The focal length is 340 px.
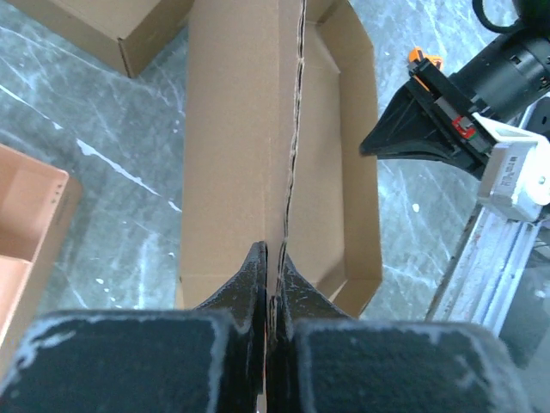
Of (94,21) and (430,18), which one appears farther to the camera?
(430,18)

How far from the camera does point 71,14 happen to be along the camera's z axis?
0.306m

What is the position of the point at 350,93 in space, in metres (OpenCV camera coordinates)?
(0.089, -0.136, 0.395)

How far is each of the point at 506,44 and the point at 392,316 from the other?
286mm

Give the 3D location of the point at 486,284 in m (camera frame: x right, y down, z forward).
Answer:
(0.272, 0.097, 0.426)

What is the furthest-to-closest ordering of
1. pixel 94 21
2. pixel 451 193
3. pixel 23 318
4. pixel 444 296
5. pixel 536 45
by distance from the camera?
pixel 451 193 > pixel 444 296 > pixel 94 21 > pixel 23 318 > pixel 536 45

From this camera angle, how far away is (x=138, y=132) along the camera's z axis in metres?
0.361

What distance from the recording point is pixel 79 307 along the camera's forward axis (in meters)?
0.315

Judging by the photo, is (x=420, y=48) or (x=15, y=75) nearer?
(x=15, y=75)

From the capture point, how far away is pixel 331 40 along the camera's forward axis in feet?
1.348

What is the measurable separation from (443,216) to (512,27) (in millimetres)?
241

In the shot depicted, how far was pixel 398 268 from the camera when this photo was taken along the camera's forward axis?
40.1 cm

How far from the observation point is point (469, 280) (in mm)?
421

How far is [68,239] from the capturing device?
1.065ft

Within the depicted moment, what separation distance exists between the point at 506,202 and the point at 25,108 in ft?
1.413

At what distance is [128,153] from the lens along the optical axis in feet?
1.161

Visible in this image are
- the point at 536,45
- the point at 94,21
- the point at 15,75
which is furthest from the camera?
the point at 15,75

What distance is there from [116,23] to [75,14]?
0.117ft

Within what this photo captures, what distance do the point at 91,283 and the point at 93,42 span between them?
24.0 centimetres

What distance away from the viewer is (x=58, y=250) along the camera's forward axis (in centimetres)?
31.8

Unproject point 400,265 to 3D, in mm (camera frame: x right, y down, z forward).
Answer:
(151, 68, 403)

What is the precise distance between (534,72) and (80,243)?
406 mm

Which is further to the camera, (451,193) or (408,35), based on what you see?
(408,35)
